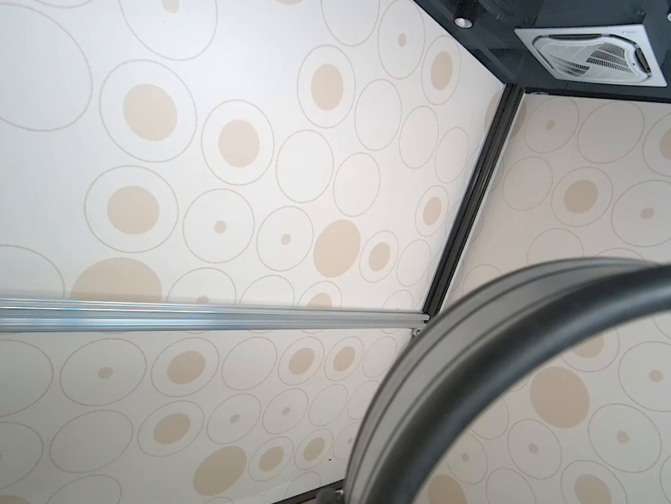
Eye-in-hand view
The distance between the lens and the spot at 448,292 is 0.91 metres.
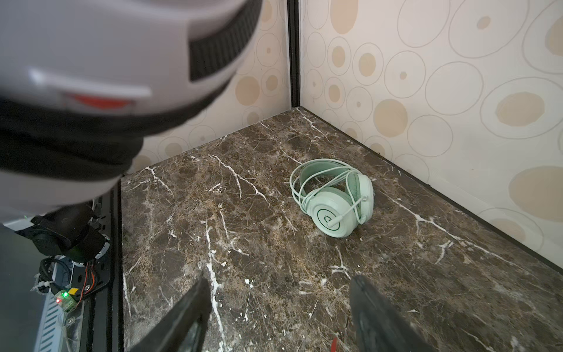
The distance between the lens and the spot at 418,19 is 0.43 metres.
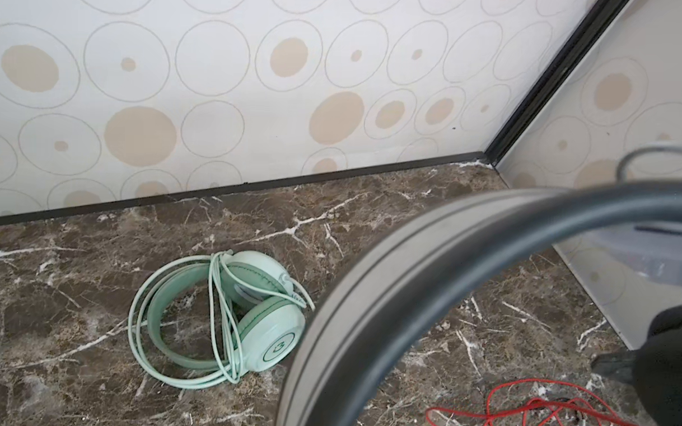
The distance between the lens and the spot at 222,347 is 0.49 metres.
